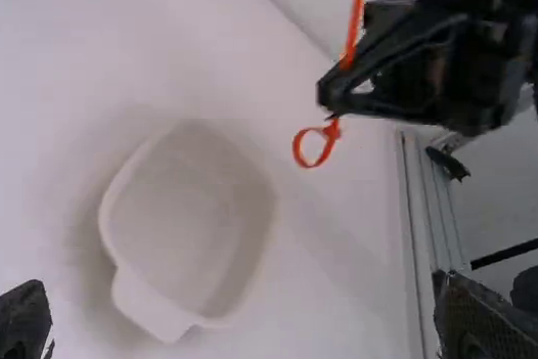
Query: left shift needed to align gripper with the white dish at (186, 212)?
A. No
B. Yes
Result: B.
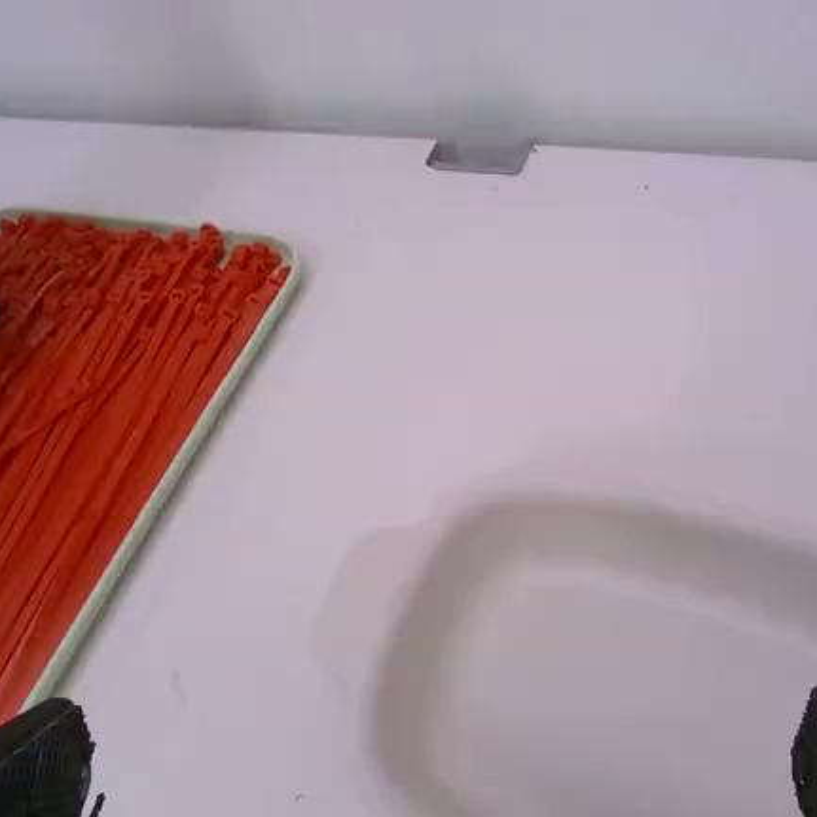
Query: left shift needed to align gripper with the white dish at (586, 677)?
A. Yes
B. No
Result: B.
